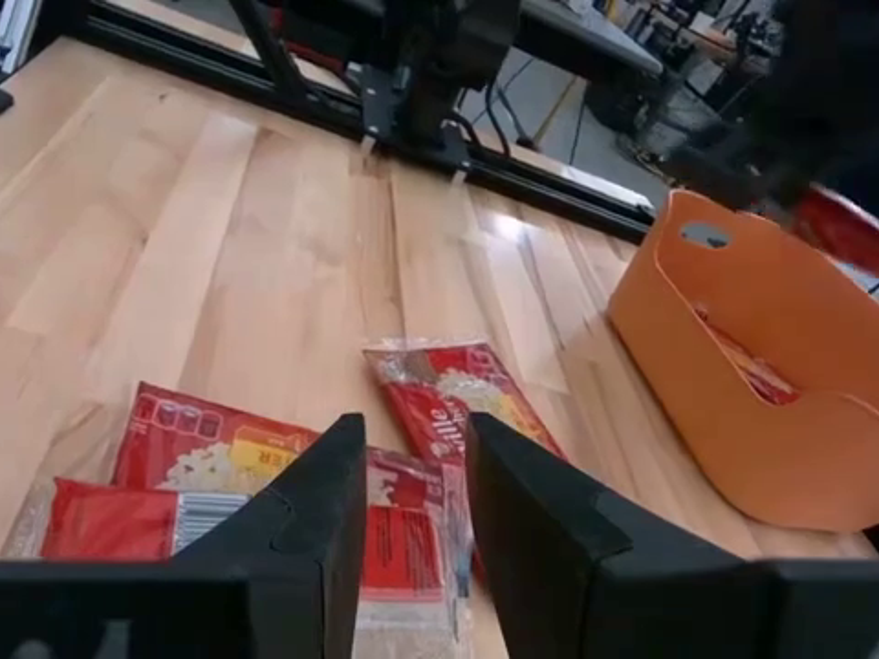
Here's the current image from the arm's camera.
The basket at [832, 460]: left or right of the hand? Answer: It's right for the basket.
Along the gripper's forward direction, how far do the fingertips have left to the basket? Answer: Roughly 21.8 cm.
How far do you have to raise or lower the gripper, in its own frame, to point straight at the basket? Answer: Looks like 14.6 cm down.
